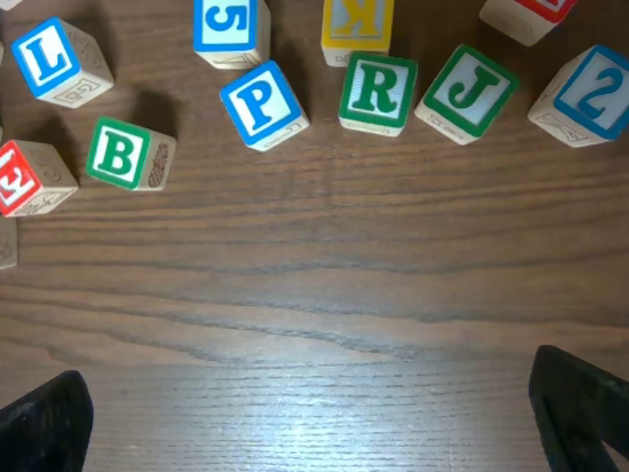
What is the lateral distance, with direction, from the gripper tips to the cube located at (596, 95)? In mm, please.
About 122 millimeters to the right.

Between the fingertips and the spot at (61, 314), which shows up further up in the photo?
The spot at (61, 314) is further up in the photo.

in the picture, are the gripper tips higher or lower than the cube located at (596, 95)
In the picture, the gripper tips appear lower than the cube located at (596, 95).

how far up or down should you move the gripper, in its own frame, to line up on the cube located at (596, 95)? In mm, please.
It's 51 millimeters up in the gripper's frame.

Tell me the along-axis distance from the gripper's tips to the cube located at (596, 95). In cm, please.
11.3 centimeters or so.

